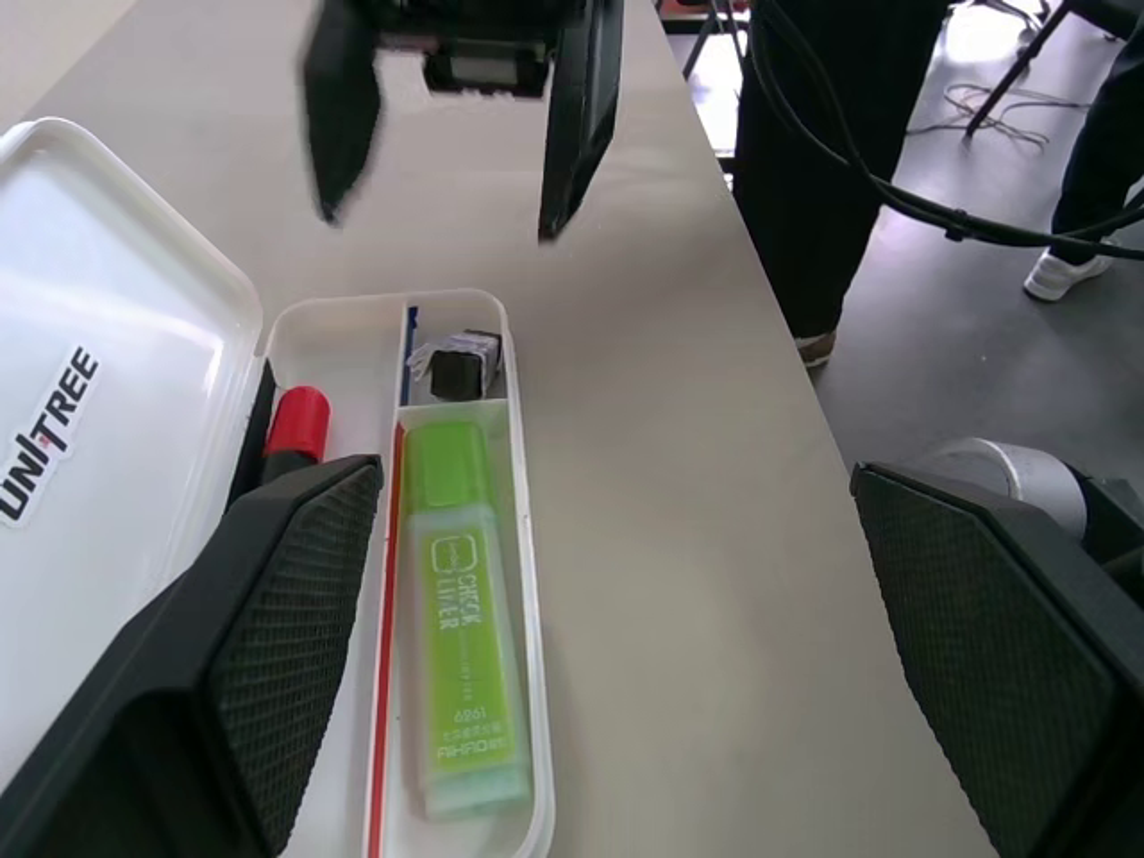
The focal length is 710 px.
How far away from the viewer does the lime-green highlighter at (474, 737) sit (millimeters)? Approximately 162 millimeters.
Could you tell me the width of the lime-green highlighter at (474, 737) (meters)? My estimate is 0.024 meters.
